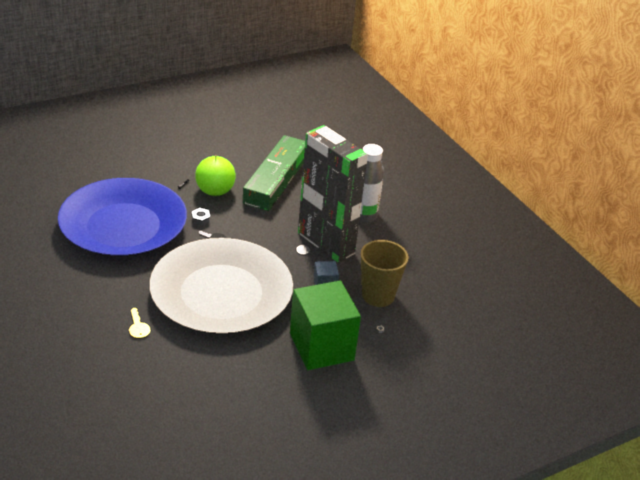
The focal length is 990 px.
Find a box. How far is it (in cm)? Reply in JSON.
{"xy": [324, 325], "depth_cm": 130.1}
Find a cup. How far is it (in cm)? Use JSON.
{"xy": [378, 279], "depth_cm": 141.5}
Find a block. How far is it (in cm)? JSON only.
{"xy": [325, 272], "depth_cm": 146.0}
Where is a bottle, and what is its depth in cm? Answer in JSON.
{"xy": [372, 184], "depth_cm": 156.9}
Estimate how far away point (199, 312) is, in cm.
141.3
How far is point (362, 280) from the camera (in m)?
1.447
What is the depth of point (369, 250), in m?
1.451
